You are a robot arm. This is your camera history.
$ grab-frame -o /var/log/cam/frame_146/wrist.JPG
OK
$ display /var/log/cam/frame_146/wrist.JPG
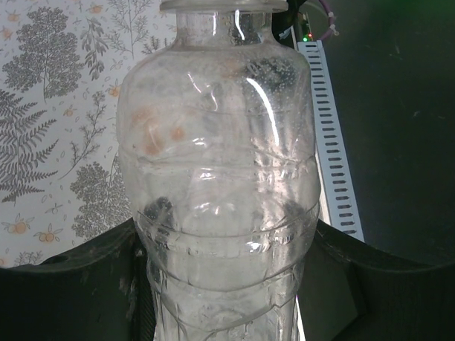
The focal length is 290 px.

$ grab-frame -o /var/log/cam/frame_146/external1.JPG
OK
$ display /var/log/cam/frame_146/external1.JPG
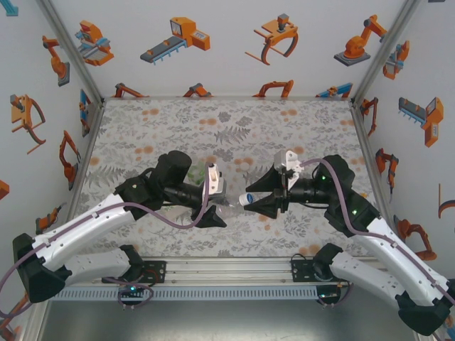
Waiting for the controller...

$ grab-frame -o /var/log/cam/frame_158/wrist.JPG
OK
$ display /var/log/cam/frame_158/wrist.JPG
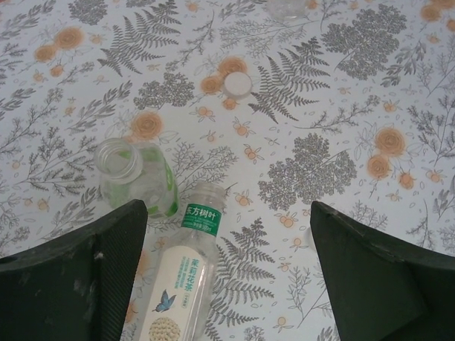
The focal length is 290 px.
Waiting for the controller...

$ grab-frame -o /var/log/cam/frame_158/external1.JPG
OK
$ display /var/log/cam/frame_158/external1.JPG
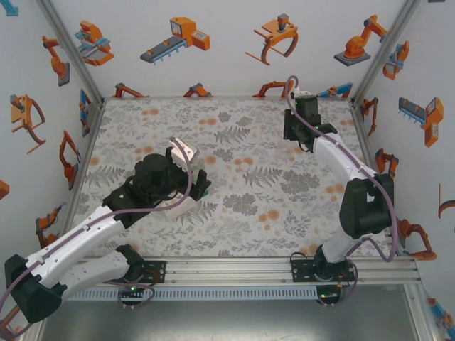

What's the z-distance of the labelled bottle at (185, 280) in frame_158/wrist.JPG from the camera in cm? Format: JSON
{"estimate_cm": 27.6}
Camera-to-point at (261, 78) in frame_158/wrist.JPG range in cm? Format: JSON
{"estimate_cm": 41.5}
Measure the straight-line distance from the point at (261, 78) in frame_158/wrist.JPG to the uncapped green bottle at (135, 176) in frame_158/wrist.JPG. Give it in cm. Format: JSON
{"estimate_cm": 26.3}
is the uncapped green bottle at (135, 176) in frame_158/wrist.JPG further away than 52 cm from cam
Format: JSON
{"estimate": false}
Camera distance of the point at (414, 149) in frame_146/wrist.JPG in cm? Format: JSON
{"estimate_cm": 42.1}
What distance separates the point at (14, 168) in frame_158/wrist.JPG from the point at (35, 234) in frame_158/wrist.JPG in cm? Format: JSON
{"estimate_cm": 9.3}
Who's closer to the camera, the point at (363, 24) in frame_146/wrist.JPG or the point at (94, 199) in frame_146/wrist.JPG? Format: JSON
{"estimate": "point at (94, 199) in frame_146/wrist.JPG"}
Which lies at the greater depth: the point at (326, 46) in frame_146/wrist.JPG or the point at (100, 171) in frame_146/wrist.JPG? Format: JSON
{"estimate": "point at (326, 46) in frame_146/wrist.JPG"}
